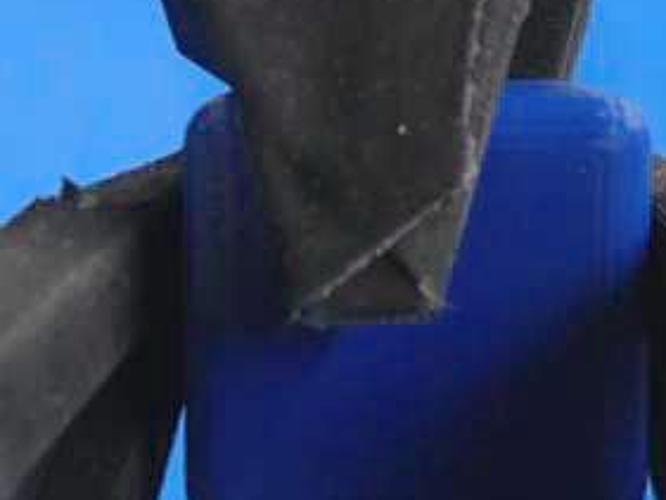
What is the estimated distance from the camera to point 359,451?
0.468 ft

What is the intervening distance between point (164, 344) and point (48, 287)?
0.115 ft

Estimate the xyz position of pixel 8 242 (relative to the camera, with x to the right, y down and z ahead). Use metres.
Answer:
(-0.027, -0.001, 0.127)

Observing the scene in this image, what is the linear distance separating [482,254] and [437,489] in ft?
0.07

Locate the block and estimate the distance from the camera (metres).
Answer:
(439, 394), 0.141 metres

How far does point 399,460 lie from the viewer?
0.468 feet

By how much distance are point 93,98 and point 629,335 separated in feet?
1.39

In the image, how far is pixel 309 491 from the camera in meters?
0.14

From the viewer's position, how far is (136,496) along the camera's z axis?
5.63 inches

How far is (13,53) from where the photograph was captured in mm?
555

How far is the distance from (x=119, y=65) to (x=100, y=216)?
42.8cm

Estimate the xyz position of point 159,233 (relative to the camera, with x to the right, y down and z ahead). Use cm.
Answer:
(-1.6, -0.2, 14.5)

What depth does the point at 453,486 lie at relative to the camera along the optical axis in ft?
0.47

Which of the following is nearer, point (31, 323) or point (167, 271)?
point (31, 323)

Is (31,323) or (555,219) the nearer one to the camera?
(31,323)

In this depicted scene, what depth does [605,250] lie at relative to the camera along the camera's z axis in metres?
0.14

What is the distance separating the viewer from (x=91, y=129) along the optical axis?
1.753ft
